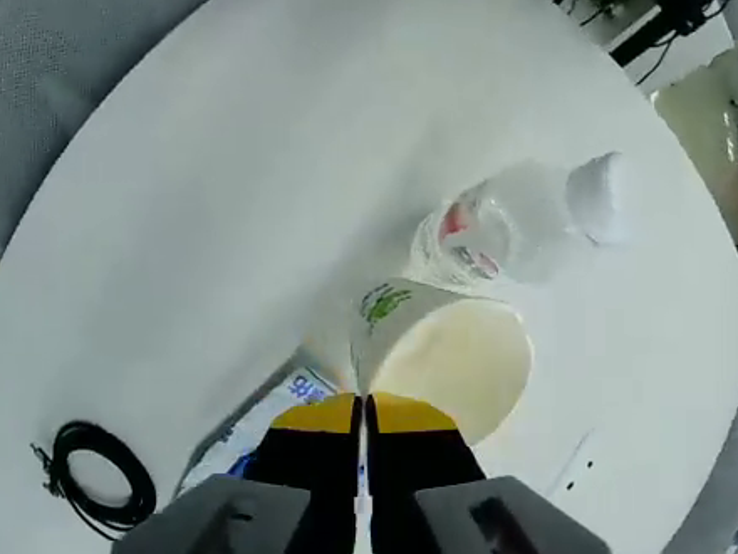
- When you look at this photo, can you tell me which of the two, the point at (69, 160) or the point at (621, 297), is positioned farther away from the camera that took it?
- The point at (621, 297)
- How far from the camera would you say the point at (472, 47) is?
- 28.6 cm
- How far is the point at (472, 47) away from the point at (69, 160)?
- 39.0 cm
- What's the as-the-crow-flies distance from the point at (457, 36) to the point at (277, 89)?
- 18.9 cm
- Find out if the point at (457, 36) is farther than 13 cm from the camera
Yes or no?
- Yes
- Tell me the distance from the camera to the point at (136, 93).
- 21.9 cm
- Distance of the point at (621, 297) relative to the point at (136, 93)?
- 51.0 cm
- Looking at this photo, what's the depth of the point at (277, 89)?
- 24.6 cm
